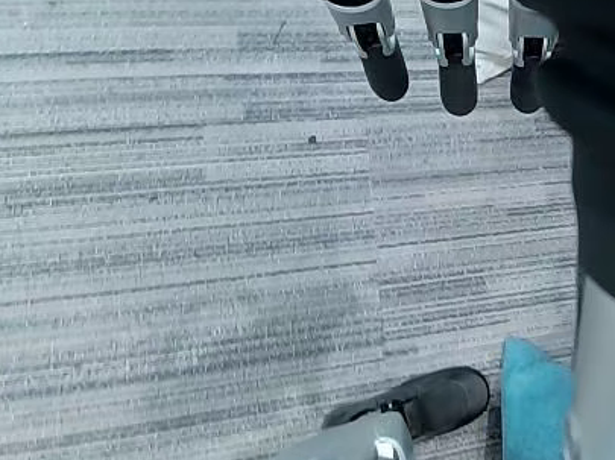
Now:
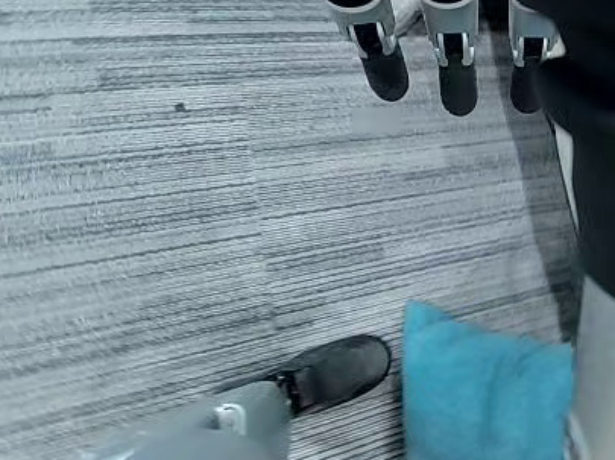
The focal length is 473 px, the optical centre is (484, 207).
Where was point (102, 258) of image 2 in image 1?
[240, 276]
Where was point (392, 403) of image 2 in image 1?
[491, 438]
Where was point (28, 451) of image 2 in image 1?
[165, 452]
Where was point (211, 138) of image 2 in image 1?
[338, 169]
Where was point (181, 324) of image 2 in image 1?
[303, 342]
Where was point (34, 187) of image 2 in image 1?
[186, 208]
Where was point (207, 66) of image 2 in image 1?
[336, 101]
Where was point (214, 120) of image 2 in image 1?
[341, 152]
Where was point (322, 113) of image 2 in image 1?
[435, 147]
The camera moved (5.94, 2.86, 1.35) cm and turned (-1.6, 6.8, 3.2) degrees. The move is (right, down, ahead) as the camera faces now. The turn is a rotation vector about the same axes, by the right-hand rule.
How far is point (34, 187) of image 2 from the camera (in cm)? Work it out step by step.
In image 1: (186, 208)
Lens distortion: small
Corrected for the turn = (186, 208) rotated by (1.6, -6.8, -3.2) degrees = (101, 214)
Disparity in x = 101 - 34 = 67 px
Pixels from centre = 101 - 484 = -383 px
Depth = (focal length · move right - pixels from centre · move ahead) / disparity = (473 · 5.94 - (-383) · 1.35) / 67 = (2809.62 - (-517.05)) / 67 = 3326.67 / 67 = 49.7 cm
